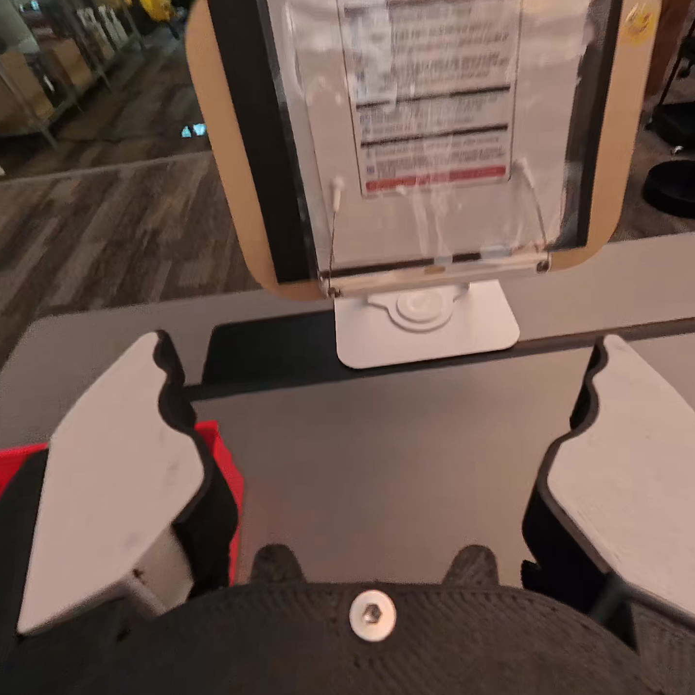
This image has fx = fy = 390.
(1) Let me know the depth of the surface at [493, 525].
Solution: 0.34 meters
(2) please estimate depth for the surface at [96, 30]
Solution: 3.75 meters
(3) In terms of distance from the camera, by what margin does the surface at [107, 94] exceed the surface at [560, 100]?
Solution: 3.39 meters
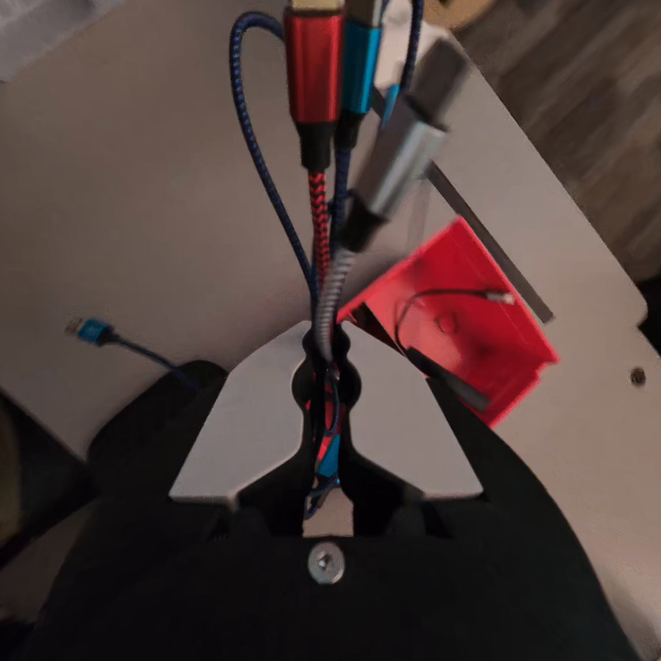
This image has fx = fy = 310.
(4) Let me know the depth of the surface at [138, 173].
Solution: 0.39 meters
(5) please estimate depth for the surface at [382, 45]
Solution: 0.46 meters
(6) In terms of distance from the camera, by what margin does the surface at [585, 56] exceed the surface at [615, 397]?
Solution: 0.91 meters
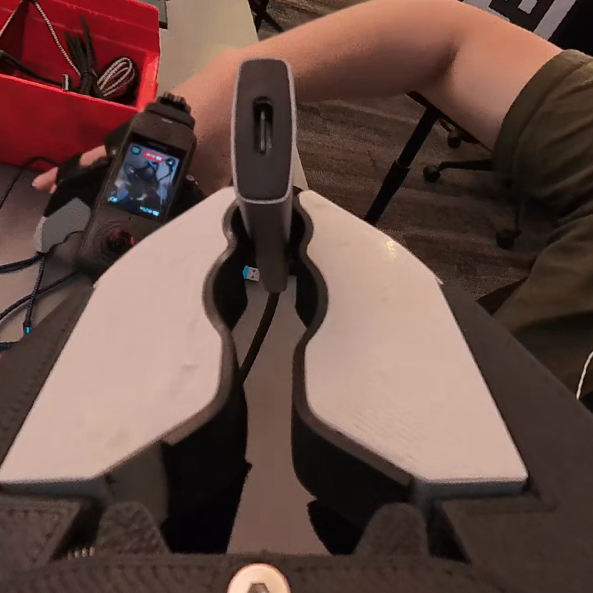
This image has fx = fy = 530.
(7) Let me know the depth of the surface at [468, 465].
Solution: 0.07 meters
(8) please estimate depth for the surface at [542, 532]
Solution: 0.06 meters
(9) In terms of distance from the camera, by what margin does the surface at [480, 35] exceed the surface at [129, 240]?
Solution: 0.14 meters
